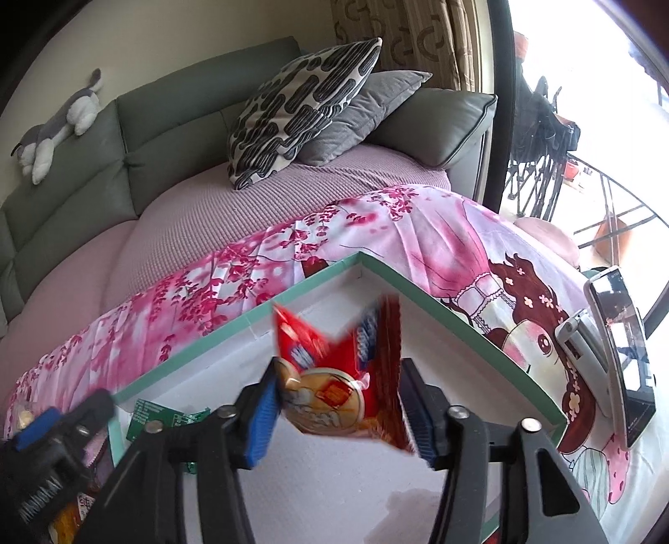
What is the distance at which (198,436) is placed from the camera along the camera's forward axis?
0.215ft

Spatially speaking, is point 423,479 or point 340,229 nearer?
point 423,479

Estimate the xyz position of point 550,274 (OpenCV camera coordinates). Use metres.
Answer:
(0.251, -0.025, 0.229)

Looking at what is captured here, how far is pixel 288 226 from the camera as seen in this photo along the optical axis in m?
0.35

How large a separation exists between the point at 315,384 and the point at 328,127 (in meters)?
0.53

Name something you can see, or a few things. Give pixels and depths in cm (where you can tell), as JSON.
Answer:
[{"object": "patterned pillow", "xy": [301, 105], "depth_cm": 38.5}, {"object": "red snack bag", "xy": [339, 376], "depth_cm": 9.1}, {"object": "grey sofa", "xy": [167, 125], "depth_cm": 61.5}, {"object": "phone", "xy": [623, 351]}, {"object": "toy cat", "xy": [59, 130]}]

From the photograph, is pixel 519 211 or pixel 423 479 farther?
pixel 519 211

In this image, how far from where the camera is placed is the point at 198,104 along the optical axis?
0.63m

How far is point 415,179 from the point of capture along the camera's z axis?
0.48 meters

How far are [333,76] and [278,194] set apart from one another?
256 millimetres

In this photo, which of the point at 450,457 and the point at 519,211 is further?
the point at 519,211

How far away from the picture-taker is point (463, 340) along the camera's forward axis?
17.7cm

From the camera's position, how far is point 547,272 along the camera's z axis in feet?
0.76

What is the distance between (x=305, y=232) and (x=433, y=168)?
0.37 m

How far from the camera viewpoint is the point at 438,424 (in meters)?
0.07

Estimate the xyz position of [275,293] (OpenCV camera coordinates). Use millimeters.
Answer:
(-66, -2, 261)

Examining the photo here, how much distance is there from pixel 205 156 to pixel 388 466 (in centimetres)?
92.3

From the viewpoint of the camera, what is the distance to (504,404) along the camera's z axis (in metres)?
0.15
